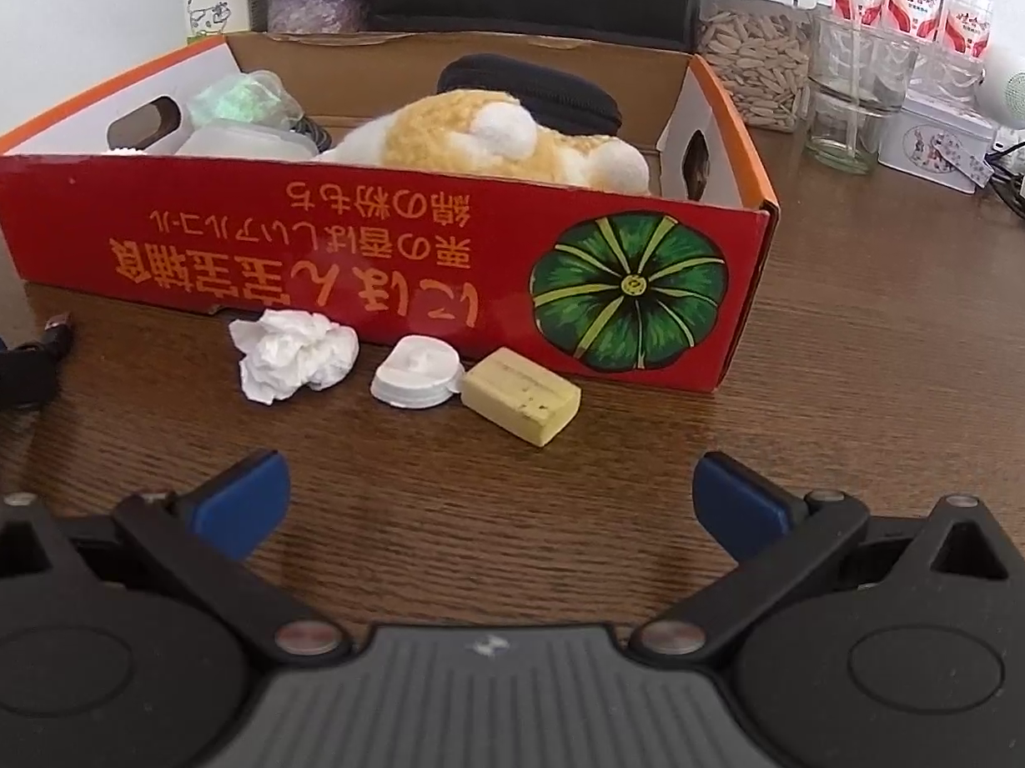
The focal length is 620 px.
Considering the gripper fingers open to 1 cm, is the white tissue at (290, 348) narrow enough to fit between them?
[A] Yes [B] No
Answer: B
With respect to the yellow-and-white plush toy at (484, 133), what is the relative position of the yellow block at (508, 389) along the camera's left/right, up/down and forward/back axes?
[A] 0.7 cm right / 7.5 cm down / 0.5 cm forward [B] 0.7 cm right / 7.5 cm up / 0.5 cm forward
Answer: A
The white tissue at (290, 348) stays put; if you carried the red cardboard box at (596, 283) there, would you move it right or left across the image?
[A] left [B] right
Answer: A
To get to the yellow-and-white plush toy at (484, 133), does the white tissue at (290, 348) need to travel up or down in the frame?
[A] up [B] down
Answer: A
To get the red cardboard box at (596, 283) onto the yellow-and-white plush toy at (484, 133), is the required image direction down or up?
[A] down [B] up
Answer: B
